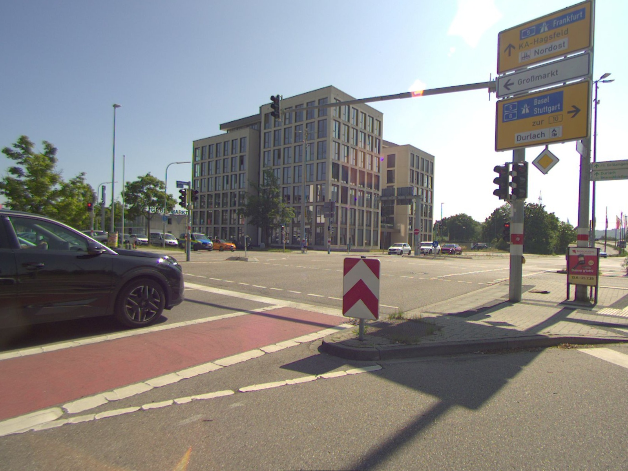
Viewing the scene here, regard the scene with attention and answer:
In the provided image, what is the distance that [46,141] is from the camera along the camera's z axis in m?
25.0

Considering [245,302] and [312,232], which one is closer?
[245,302]

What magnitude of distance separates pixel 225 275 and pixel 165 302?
614 cm

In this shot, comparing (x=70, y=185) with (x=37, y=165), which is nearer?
(x=37, y=165)

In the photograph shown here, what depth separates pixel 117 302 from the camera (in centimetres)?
574

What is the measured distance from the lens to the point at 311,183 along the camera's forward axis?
66794 mm

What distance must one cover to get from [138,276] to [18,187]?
78.0 feet

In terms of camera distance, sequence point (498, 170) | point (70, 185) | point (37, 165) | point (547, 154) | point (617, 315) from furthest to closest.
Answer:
point (70, 185) → point (37, 165) → point (498, 170) → point (547, 154) → point (617, 315)

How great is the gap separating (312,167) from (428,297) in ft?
194

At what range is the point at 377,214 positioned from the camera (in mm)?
77211

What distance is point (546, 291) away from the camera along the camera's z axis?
32.7ft

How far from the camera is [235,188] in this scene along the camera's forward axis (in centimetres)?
7998

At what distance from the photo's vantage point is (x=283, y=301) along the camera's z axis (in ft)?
27.0

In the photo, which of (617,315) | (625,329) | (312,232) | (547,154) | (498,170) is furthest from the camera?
(312,232)

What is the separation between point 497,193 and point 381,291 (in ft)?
19.0

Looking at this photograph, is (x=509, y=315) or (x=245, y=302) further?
(x=245, y=302)

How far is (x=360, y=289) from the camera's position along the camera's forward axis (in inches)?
197

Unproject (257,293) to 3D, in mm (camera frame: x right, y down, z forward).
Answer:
(-1331, 1311, 9164)

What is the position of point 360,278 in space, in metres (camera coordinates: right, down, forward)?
(0.62, 0.53, 5.02)

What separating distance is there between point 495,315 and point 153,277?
5864 mm

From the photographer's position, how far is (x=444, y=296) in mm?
9309

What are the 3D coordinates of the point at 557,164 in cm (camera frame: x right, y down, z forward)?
(548, -153, 852)

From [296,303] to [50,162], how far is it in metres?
25.3
